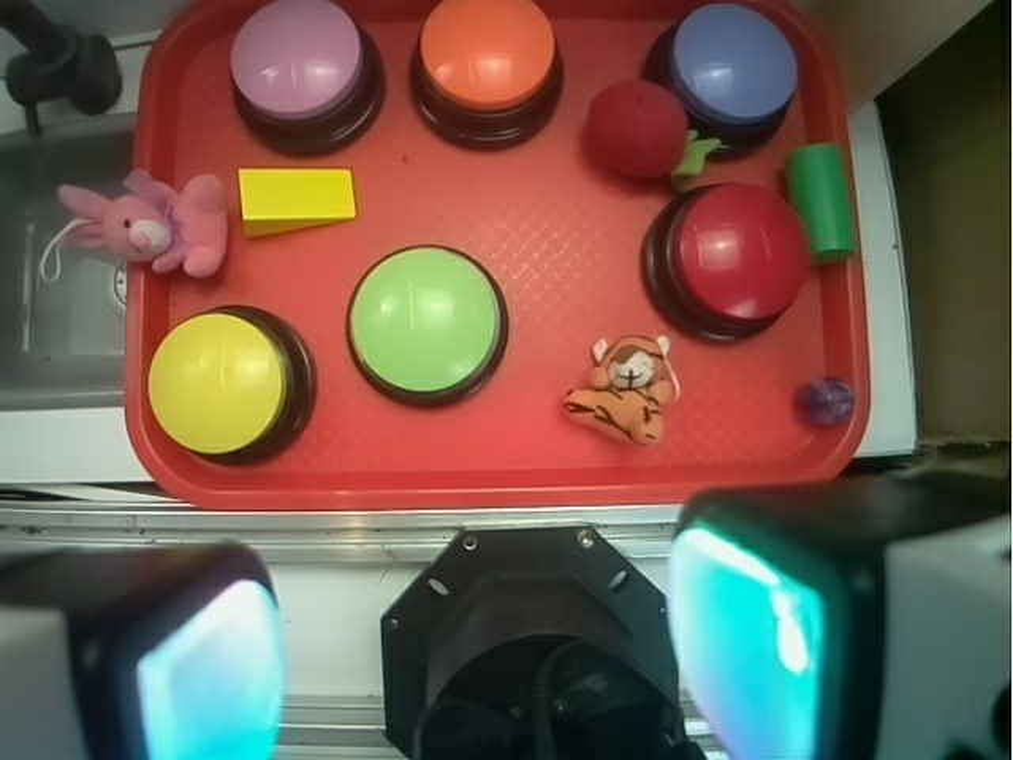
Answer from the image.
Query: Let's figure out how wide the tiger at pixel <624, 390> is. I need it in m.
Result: Somewhere near 0.042 m.
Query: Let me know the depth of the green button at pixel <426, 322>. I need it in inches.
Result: The depth is 10.0 in.
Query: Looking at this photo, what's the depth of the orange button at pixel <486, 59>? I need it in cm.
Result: It's 26.1 cm away.
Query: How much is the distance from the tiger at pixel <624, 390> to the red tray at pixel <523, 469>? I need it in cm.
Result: Approximately 7.0 cm.
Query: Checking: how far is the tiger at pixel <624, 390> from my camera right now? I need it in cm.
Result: The depth is 26.5 cm.
